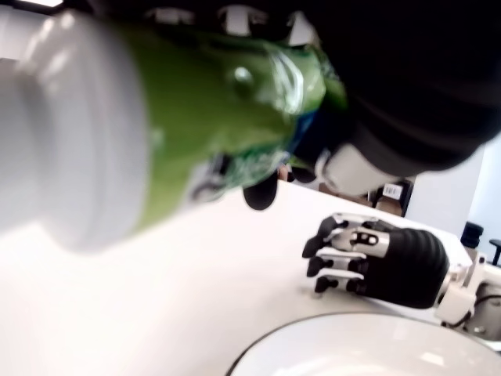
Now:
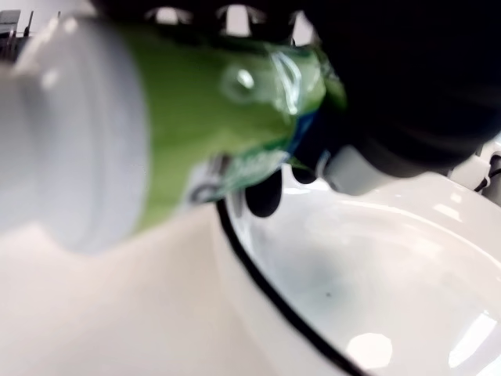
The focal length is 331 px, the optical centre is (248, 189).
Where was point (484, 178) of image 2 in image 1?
[469, 313]
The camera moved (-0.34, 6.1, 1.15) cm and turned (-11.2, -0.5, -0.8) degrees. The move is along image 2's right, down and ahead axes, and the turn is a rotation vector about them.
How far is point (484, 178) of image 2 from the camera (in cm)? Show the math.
Match in image 1: (469, 313)
Lens distortion: too large to triangulate
Depth by eye: about 16.9 cm
